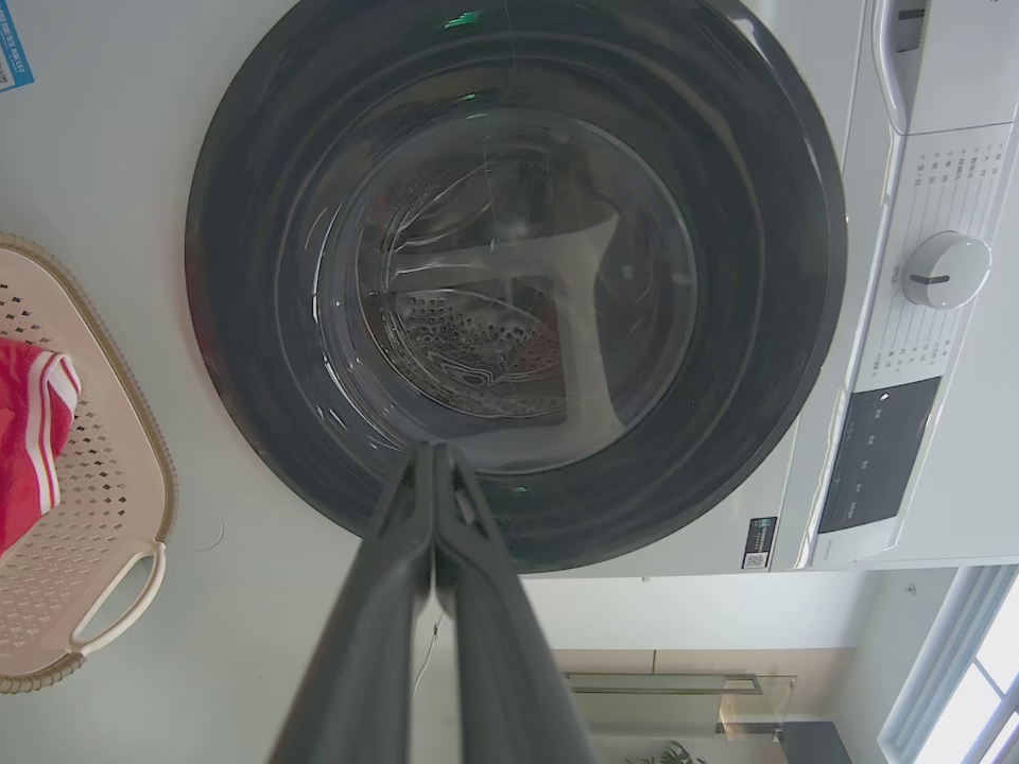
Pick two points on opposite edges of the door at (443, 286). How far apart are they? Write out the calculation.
True size ≈ 44.4 cm
Opposite edges: (188, 286), (842, 286)
Apparent size = 842 - 188 = 654 px
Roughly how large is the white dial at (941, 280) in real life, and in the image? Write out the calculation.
True size ≈ 5.3 cm
Opposite edges: (933, 308), (957, 232)
Apparent size = √((957 - 933)² + (308 - 232)²) = 80 px
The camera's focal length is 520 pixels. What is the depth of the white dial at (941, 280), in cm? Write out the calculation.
Distance from the camera = focal length × true size / apparent size = 520 × 5.3 / 80 = 34.5 cm
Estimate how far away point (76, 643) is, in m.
0.373
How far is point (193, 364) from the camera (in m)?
0.430
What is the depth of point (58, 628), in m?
0.381
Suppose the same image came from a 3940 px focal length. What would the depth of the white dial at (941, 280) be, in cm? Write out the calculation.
Distance from the camera = focal length × true size / apparent size = 3940 × 5.3 / 80 = 261.0 cm
